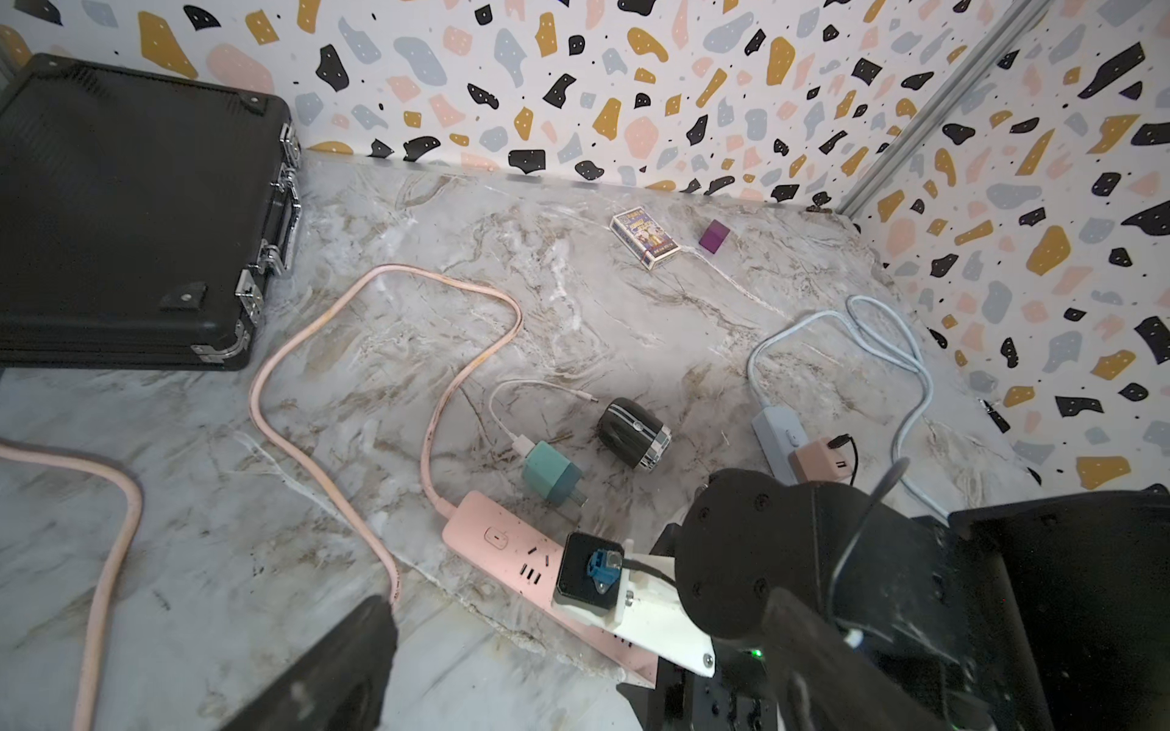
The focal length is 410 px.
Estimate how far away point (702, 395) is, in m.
0.480
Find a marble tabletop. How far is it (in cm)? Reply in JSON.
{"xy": [570, 303], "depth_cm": 49.1}
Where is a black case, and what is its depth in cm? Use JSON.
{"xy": [125, 214], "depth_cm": 32.3}
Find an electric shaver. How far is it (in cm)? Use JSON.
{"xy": [634, 434], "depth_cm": 38.7}
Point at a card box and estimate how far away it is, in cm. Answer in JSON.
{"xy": [643, 236], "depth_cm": 56.1}
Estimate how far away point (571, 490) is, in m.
0.380
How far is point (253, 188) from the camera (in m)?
0.370
